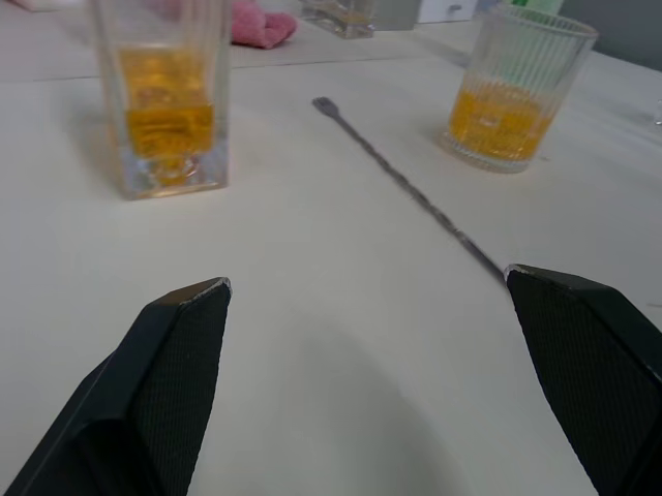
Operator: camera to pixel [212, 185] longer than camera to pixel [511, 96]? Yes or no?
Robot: no
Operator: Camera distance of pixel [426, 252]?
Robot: ~20.4 cm
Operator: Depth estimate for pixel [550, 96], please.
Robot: ~25.9 cm
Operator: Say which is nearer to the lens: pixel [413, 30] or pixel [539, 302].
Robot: pixel [539, 302]
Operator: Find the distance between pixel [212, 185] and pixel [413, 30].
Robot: ~48.3 cm
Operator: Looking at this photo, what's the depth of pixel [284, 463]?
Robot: ~11.6 cm
